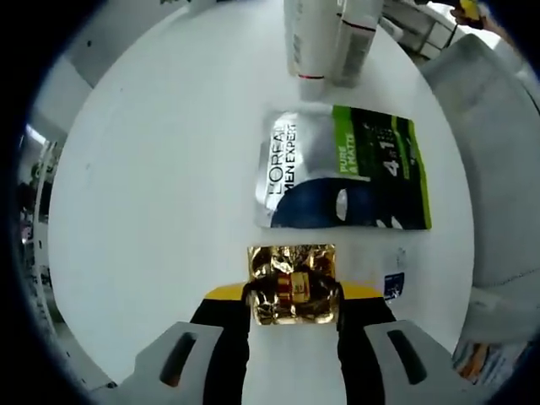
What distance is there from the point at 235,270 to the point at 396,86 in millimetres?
281

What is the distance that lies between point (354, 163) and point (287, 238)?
8.2cm

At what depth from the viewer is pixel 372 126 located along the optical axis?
14.5 centimetres

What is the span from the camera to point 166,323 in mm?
118

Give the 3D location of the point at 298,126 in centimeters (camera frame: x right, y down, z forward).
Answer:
(1.0, -7.2, 14.7)

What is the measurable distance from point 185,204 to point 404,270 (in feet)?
0.66

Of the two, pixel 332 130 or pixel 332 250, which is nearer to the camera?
pixel 332 250

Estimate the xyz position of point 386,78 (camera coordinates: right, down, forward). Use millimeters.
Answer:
(134, -173, 164)

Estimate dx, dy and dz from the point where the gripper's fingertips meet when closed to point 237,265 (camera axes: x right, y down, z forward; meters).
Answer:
(-0.036, -0.006, 0.005)

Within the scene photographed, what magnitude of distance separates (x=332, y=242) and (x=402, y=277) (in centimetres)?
7.4

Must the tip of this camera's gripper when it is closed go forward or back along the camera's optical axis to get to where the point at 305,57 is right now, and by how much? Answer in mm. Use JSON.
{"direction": "back", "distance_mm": 21}

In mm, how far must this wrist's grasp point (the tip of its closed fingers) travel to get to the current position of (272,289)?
13

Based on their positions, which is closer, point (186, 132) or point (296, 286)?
point (296, 286)

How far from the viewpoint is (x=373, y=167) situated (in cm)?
13.6

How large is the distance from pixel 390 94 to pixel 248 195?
20.2cm

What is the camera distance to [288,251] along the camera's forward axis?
0.413 feet

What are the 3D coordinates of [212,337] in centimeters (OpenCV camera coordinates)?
(-2.9, 5.1, 5.2)

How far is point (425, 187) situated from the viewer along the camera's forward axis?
13.5cm

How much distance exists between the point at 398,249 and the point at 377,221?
3.3 centimetres

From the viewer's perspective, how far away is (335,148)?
0.461 feet

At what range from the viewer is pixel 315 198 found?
133 millimetres

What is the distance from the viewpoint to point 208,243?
0.436 feet

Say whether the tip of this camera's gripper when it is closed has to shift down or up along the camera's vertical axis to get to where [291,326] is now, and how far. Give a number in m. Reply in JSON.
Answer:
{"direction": "down", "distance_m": 0.043}

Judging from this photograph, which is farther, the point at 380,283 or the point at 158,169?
the point at 158,169

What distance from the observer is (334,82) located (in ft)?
0.51
